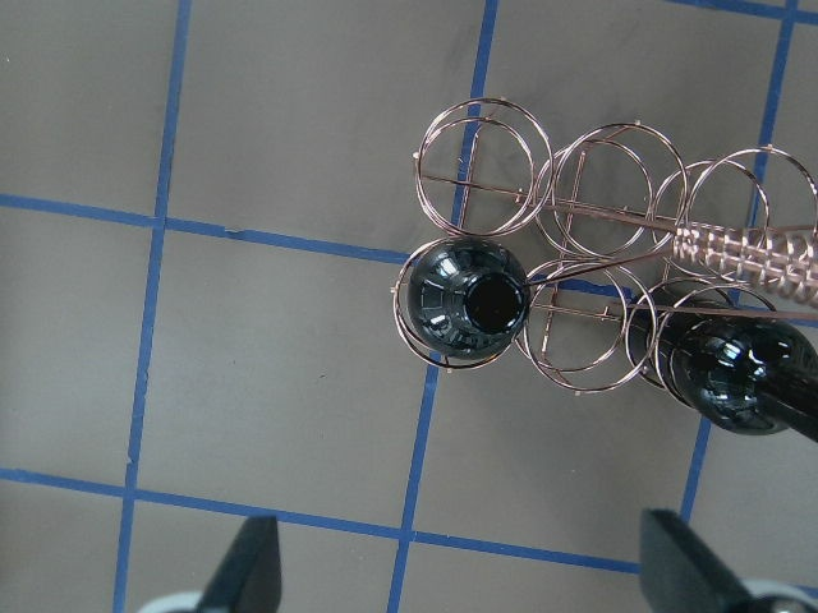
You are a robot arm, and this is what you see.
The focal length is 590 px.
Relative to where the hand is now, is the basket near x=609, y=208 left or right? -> right
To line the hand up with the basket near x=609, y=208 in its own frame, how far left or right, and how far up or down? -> right by 14.9 cm, up by 10.8 cm
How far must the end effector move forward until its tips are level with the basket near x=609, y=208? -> around 33.7 cm
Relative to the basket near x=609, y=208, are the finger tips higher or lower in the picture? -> lower
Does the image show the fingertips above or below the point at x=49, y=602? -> above
